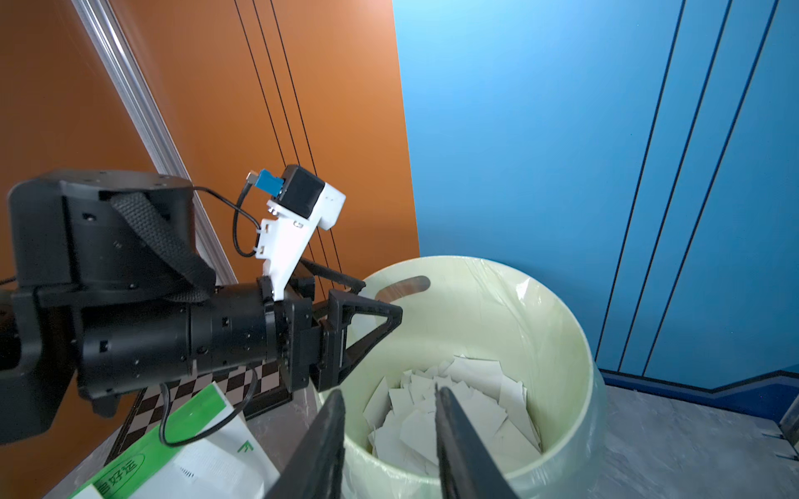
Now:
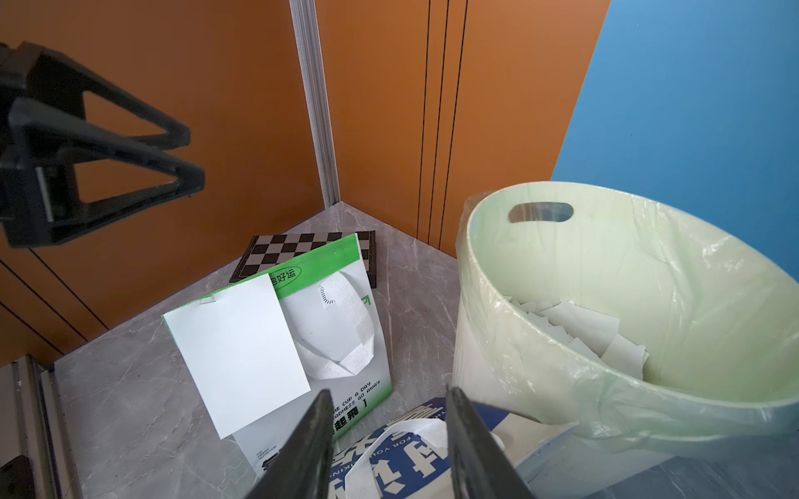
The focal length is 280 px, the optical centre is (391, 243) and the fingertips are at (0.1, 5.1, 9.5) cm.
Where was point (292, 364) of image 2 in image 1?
out of view
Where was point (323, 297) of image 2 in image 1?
[184, 473]
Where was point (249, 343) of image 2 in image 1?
out of view
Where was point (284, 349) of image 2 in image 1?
out of view
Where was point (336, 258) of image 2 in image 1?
[191, 420]
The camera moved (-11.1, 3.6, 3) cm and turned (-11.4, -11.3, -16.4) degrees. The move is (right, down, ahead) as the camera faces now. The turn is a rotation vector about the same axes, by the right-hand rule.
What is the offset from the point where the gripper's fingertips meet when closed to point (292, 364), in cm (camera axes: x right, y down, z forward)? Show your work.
Match in image 1: out of view, so can't triangulate
Depth ~ 29.1 cm
Right of the camera ~ -10.3 cm
Down from the camera ~ 11.7 cm
From the fingertips = (right, down, depth) - fingertips = (-10.3, 11.7, 29.1) - (0.1, 5.1, 9.5) = (-10.4, 6.6, 19.6) cm
Would closing now pinch that exact spot? no
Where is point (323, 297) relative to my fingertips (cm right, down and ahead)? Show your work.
Match in image 1: (184, 473)
Lens distortion: small
With the camera's turn undone = (184, 473) rotated by (11.4, 11.3, 16.4) degrees = (239, 328)
Shift in x = 239 - 323 = -84 px
Pixels from centre = 239 - 391 = -152 px
Depth = (focal length * move right - pixels from centre * move ahead) / shift = (280 * (-11.1) - (-152) * 3) / (-84) = (-3108 - (-456)) / (-84) = -2652 / (-84) = 31.6 cm
Right of the camera ~ -7.6 cm
Down from the camera ~ 5.7 cm
From the fingertips = (right, down, depth) - fingertips = (-7.6, 5.7, 31.6) - (0.1, 5.1, 9.5) = (-7.7, 0.6, 22.1) cm
Would closing now pinch that exact spot? no
